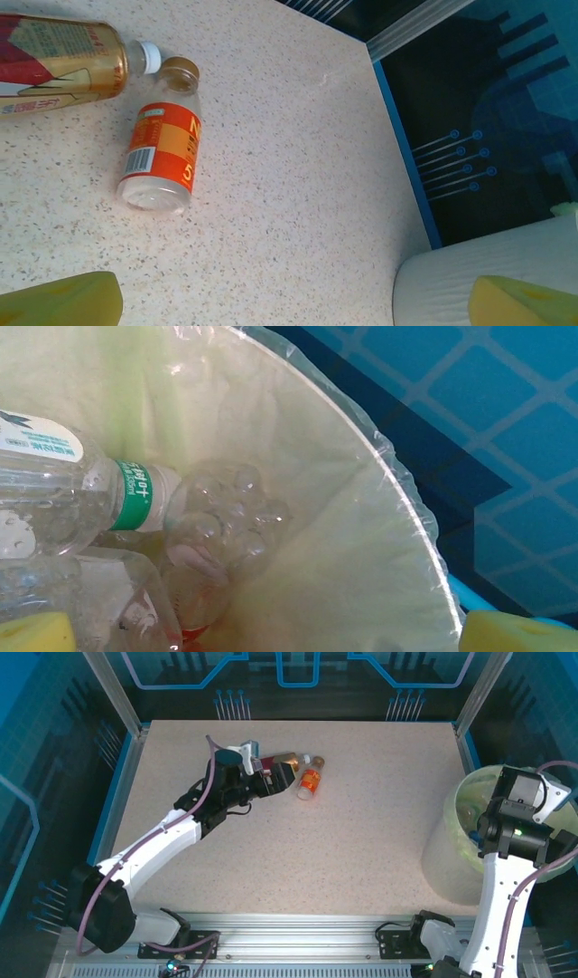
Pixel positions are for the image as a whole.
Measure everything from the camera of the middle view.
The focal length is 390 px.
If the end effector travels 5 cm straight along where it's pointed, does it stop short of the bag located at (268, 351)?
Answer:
yes
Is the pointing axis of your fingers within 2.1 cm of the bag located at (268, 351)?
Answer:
no
